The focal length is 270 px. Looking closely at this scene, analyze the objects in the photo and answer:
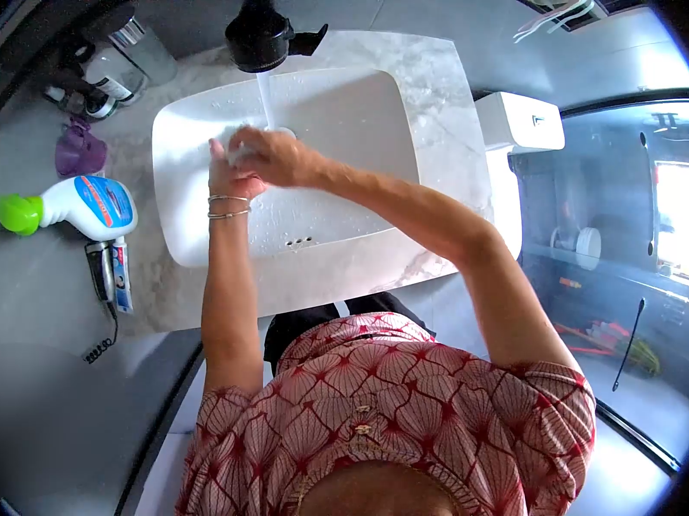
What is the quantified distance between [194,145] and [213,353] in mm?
367

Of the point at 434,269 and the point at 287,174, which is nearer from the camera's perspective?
the point at 287,174

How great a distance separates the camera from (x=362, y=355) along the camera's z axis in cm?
26.7

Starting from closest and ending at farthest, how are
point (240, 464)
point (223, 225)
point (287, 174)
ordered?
point (240, 464)
point (287, 174)
point (223, 225)

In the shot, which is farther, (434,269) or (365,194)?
(434,269)

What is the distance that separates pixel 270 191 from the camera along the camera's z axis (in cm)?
51.5

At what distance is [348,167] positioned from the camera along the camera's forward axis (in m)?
0.277

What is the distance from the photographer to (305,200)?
503 mm

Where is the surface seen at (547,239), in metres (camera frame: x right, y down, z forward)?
(1.584, -0.138, 1.609)

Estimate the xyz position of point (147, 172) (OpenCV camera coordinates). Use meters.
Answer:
(-0.327, -0.146, 0.338)

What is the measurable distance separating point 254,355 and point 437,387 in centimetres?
22.3

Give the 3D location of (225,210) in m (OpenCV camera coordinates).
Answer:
(-0.152, -0.062, 0.313)

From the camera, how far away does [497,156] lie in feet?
3.526

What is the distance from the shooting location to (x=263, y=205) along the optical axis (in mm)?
493

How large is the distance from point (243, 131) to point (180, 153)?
215mm

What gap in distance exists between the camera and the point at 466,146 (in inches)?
18.04

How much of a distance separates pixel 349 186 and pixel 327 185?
0.025 metres

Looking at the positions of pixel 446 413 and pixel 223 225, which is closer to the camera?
pixel 446 413

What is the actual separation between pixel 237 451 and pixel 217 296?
19.3 centimetres

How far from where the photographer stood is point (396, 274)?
0.459m

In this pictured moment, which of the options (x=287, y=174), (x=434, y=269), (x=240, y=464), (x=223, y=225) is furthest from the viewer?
(x=434, y=269)

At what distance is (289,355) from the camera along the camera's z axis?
39.6cm

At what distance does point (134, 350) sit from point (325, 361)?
0.407 metres
